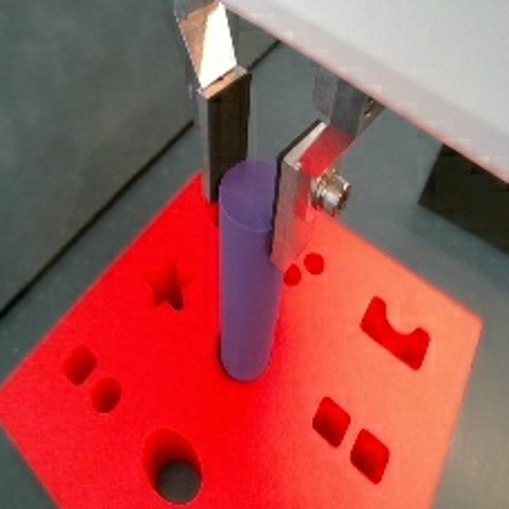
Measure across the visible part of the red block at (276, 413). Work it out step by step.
Physical span ≈ 24.6 cm
Edge pixels: (47, 337), (441, 468)
Apparent span = √((441 − 47)² + (468 − 337)²) = 415 px
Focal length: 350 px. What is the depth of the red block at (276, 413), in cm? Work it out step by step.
Depth = focal length × physical span ÷ apparent span = 350 × 24.6 ÷ 415 = 20.7 cm
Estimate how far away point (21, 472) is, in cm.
23.9
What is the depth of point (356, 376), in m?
0.217
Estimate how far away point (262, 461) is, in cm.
19.4
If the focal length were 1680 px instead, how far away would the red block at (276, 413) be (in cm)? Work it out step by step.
Depth = focal length × physical span ÷ apparent span = 1680 × 24.6 ÷ 415 = 99.6 cm
